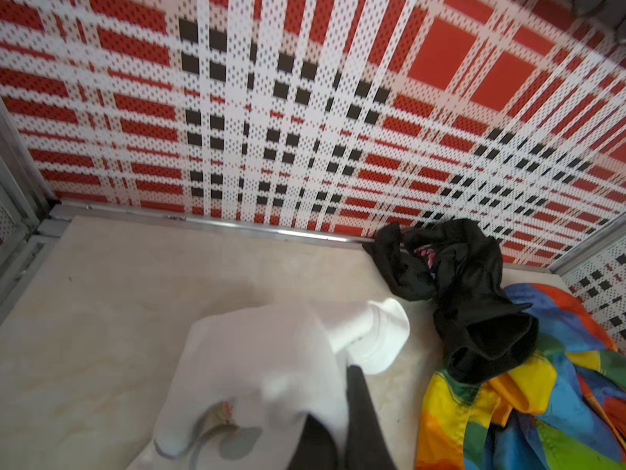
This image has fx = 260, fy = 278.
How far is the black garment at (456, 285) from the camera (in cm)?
45.9
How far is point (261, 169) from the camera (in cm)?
45.8
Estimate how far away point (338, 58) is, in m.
0.346
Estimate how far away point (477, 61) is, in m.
0.369
